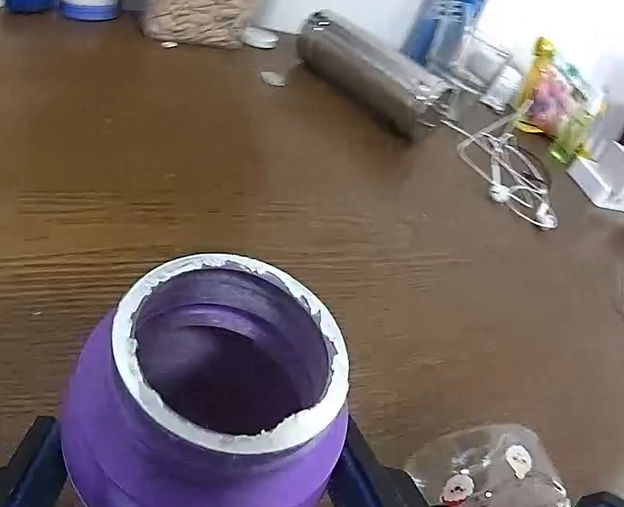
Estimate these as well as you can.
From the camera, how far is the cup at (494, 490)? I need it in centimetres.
13.4 centimetres

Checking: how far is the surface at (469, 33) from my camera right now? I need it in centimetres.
55.9 centimetres

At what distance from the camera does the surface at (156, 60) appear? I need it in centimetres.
36.7 centimetres

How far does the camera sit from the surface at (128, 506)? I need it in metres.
0.074 metres

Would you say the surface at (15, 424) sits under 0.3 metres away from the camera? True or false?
true

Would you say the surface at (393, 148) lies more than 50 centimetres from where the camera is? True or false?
false

